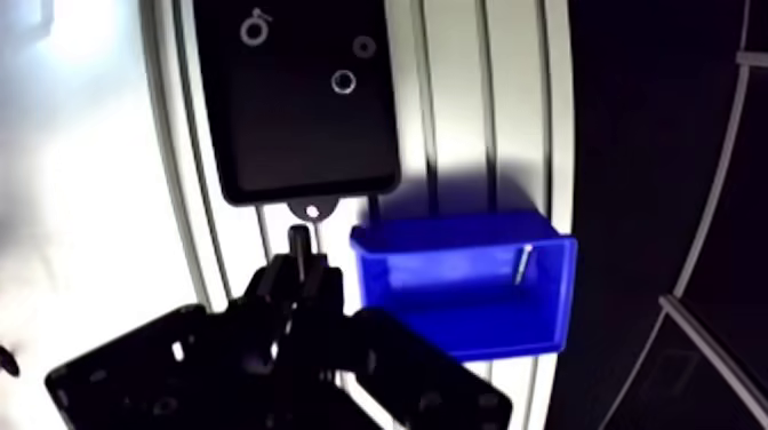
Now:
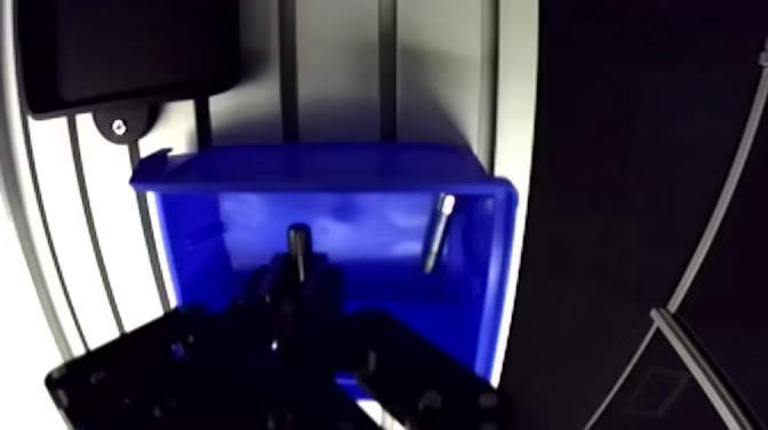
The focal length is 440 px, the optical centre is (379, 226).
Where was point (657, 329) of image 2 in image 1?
[666, 314]
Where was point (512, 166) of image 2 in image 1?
[561, 218]
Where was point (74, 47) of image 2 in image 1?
[262, 152]
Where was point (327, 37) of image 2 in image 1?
[454, 151]
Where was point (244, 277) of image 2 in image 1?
[397, 301]
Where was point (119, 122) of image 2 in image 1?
[313, 210]
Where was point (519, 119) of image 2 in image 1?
[564, 192]
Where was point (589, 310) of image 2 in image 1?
[603, 303]
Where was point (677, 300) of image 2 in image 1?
[681, 286]
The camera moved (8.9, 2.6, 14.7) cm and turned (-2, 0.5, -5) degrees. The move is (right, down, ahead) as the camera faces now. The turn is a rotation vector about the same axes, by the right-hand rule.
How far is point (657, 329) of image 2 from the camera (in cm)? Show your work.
Match in image 1: (666, 314)
Lens distortion: too large to triangulate
Depth ≈ 126.9 cm
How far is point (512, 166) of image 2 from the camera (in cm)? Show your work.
Match in image 1: (561, 218)
Lens distortion: too large to triangulate
Depth ≈ 21.9 cm
